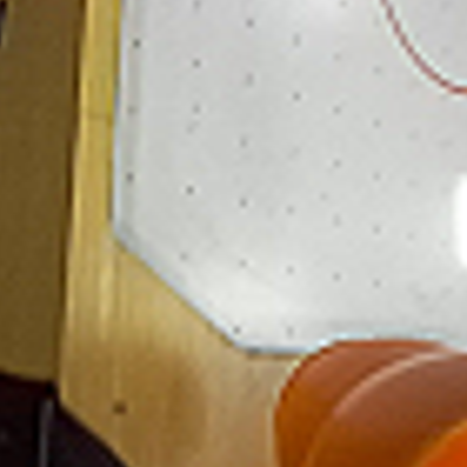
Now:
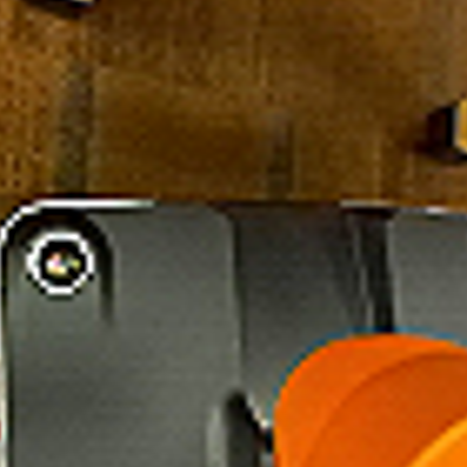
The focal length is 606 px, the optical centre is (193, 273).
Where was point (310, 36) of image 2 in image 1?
hidden
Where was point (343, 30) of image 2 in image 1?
hidden
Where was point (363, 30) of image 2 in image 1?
hidden
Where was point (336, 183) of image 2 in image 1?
hidden
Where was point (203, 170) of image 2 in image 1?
hidden
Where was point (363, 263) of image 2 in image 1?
hidden
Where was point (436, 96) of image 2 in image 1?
hidden
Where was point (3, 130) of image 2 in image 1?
out of view
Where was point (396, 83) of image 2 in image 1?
hidden
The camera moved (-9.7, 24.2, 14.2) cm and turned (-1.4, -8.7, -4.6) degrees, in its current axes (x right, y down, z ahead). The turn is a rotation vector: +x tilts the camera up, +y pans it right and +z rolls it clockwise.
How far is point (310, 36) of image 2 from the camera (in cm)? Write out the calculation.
Same point in image 1: hidden, so can't triangulate
Depth ~ 95.7 cm
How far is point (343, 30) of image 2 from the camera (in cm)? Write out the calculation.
Same point in image 1: hidden, so can't triangulate
Depth ~ 98.1 cm
